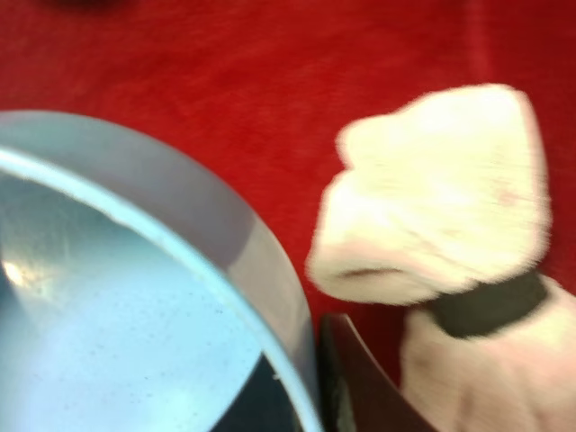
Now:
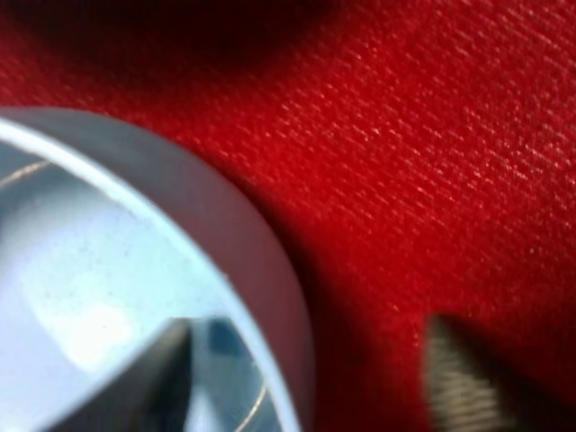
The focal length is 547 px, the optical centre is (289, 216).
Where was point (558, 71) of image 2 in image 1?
out of view
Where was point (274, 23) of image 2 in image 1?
out of view
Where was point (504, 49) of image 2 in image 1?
out of view
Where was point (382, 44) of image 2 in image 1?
out of view
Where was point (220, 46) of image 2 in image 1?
out of view
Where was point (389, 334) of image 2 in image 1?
on the gripper
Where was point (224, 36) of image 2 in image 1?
out of view
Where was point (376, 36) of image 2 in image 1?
out of view
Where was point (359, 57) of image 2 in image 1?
out of view
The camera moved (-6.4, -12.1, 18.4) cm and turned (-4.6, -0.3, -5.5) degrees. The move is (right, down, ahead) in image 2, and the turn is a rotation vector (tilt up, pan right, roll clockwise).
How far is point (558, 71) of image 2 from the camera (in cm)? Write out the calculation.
Same point in image 1: out of view, so can't triangulate
Depth ≈ 10.8 cm
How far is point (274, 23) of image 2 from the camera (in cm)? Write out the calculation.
Same point in image 1: out of view, so can't triangulate
Depth ≈ 11.4 cm
